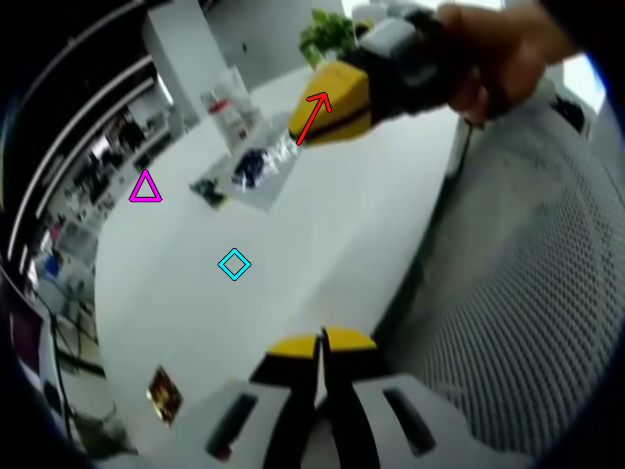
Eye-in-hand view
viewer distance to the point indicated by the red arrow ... 8.7 centimeters.
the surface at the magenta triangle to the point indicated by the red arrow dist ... 84.1 centimeters.
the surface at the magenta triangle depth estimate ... 58.3 centimeters.
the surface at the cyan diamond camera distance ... 23.1 centimeters.
